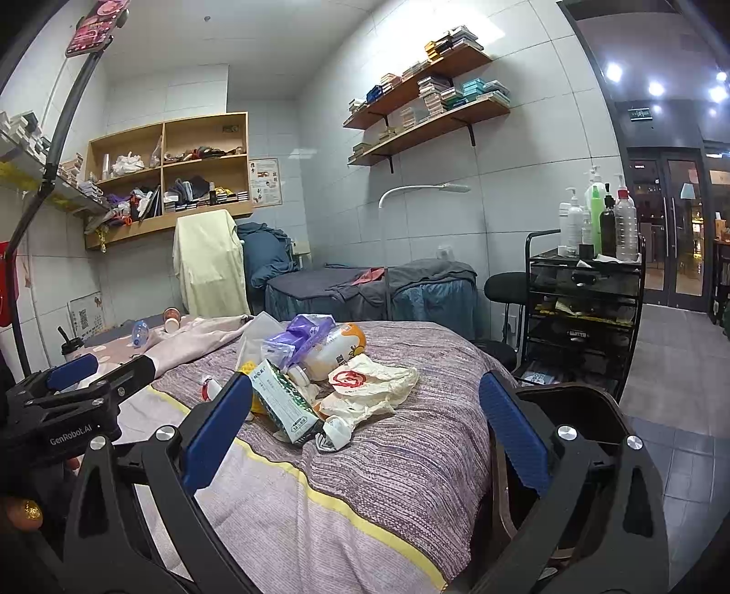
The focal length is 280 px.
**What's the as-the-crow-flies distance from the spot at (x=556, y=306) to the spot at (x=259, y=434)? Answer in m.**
0.72

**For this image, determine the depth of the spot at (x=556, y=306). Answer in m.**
0.61

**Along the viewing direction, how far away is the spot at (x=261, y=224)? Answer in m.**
2.84

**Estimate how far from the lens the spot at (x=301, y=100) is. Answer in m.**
2.80

